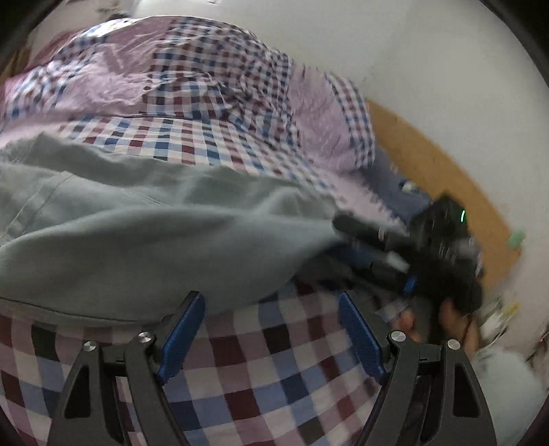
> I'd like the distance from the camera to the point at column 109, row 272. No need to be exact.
0.10 meters.
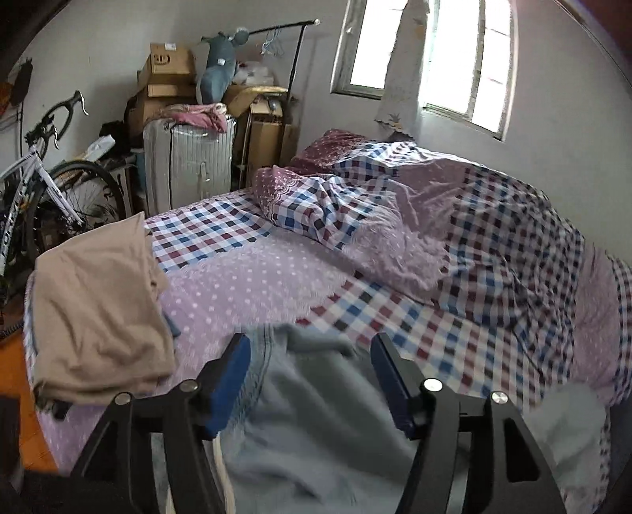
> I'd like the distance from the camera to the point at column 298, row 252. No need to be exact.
0.58 meters.
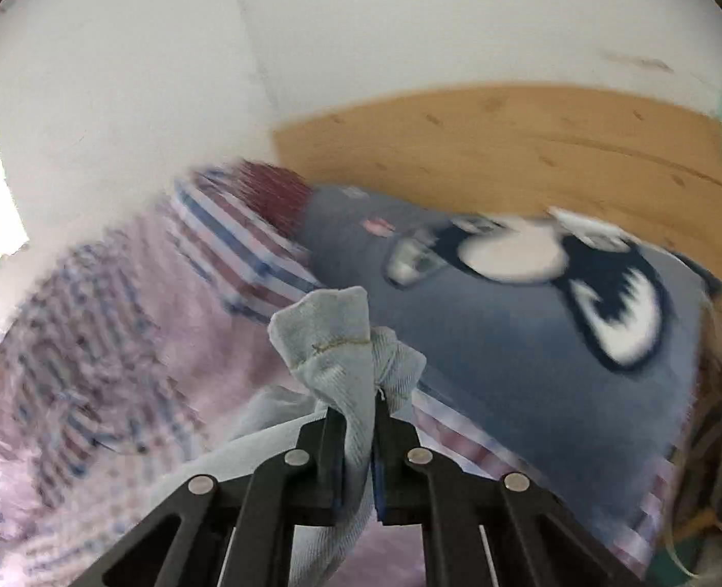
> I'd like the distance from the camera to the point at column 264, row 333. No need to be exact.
0.59 meters.
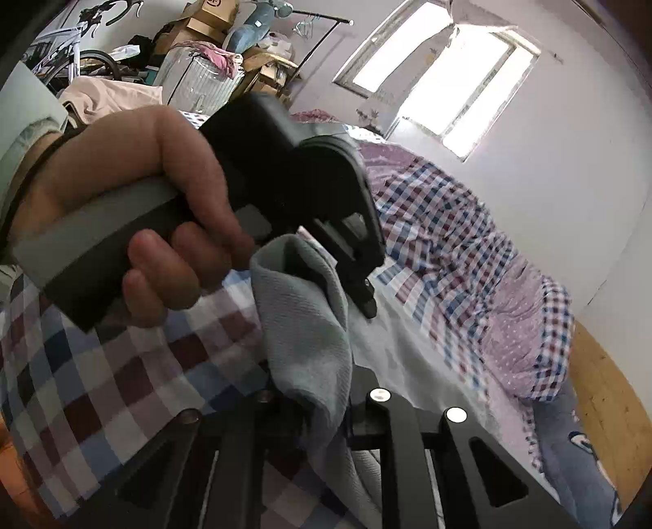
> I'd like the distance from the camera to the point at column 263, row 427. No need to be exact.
0.07 meters.
